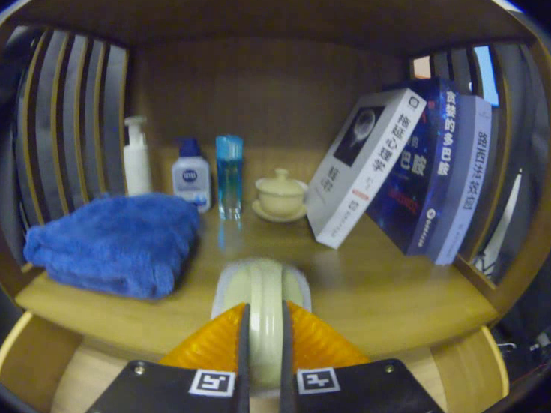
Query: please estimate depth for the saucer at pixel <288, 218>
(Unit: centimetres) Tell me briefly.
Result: The saucer at pixel <288, 218> sits about 35.3 cm away.
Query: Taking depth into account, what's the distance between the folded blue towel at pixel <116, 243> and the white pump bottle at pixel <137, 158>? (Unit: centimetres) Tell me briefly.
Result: approx 22.0 cm
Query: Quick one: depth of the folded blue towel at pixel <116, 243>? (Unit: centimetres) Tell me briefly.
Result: Its depth is about 17.3 cm.
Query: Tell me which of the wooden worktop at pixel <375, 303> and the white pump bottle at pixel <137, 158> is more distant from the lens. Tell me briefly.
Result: The white pump bottle.
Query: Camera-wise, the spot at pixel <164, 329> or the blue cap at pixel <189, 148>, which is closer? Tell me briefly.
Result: The spot at pixel <164, 329>, it seems.
